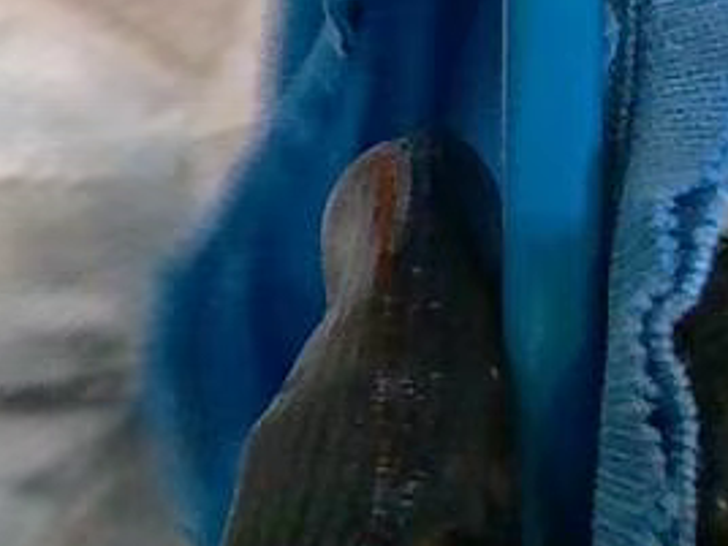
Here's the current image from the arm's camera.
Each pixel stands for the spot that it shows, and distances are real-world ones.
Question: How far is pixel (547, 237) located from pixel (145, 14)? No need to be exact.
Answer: 0.77 m.

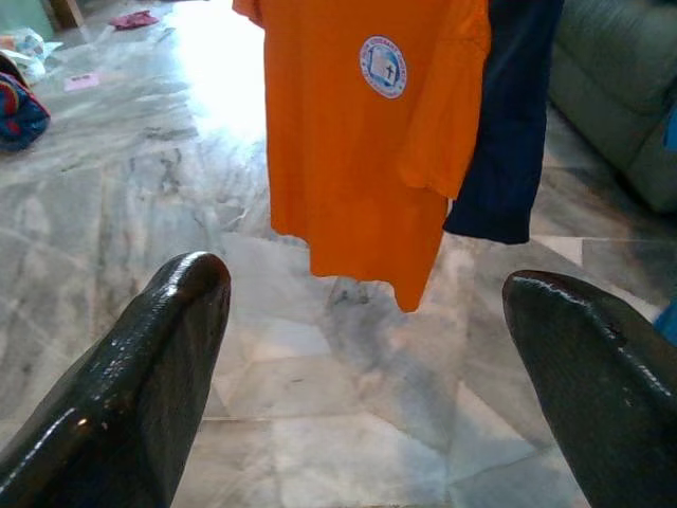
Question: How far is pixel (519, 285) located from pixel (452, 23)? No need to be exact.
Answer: 0.38 m.

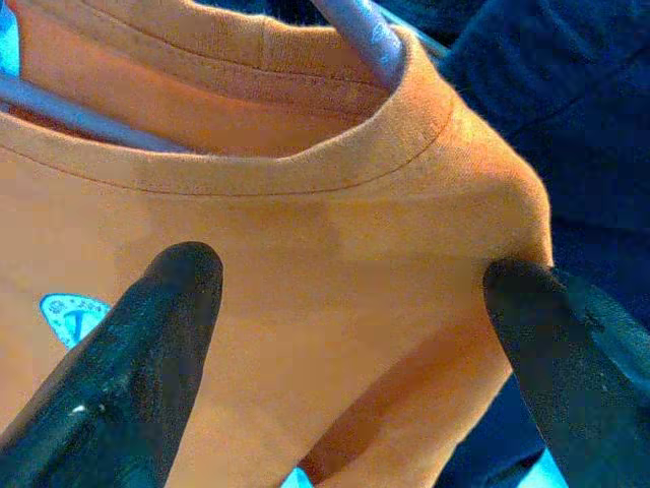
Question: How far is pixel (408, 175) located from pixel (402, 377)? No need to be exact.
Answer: 0.08 m.

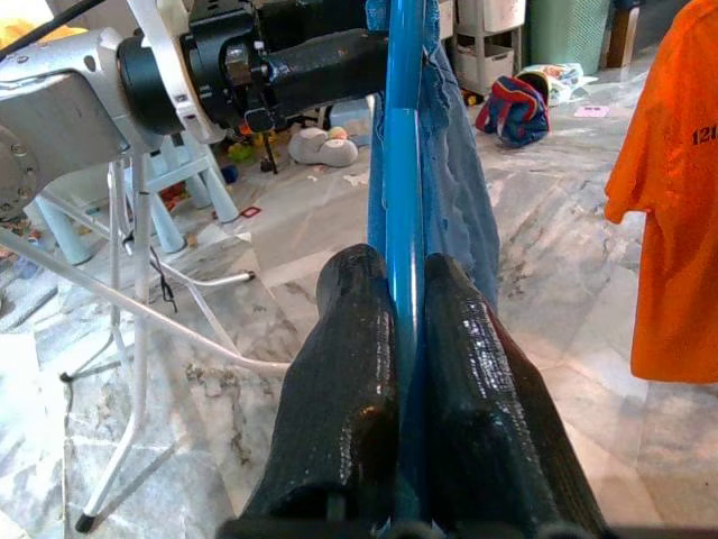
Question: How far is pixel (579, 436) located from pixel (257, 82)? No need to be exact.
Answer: 0.90 m.

